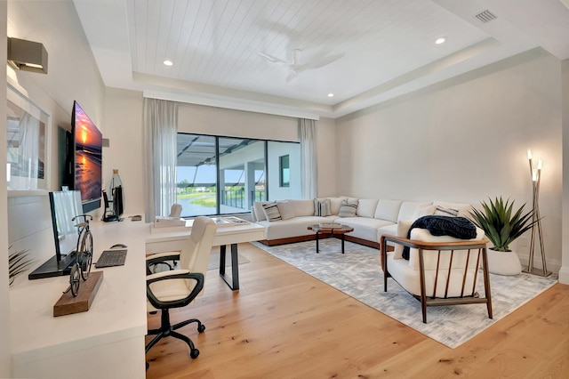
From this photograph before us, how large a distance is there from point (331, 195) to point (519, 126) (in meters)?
4.03

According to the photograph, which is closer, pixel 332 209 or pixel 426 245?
pixel 426 245

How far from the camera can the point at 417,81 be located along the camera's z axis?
4430 mm

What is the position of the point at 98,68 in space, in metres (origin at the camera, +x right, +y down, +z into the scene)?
(-2.66, -1.72, 3.71)

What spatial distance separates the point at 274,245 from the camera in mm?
5051

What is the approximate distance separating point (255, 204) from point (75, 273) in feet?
14.7

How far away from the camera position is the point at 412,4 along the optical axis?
8.85 feet

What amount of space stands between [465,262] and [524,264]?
2118 mm

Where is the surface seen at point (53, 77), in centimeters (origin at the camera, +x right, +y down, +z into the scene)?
(-167, -81, 188)

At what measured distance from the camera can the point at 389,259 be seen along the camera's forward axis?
2826 millimetres

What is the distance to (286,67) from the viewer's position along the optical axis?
3662 millimetres

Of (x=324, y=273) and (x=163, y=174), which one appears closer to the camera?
(x=324, y=273)

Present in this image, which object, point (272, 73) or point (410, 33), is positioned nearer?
point (410, 33)

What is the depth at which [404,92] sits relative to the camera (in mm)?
5004

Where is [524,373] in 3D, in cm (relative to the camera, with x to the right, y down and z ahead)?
(154, 118, 167)

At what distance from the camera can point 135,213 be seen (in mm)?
4480

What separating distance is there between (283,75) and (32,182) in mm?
3831

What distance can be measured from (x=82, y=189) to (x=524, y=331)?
3.85m

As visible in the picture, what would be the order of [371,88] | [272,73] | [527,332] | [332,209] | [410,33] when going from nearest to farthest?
[527,332]
[410,33]
[272,73]
[371,88]
[332,209]

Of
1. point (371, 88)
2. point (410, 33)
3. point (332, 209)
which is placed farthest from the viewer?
point (332, 209)

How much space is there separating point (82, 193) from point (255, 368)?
1.98 m

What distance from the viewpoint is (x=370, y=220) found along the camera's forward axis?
5254 millimetres

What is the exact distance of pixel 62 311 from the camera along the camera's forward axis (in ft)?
3.14
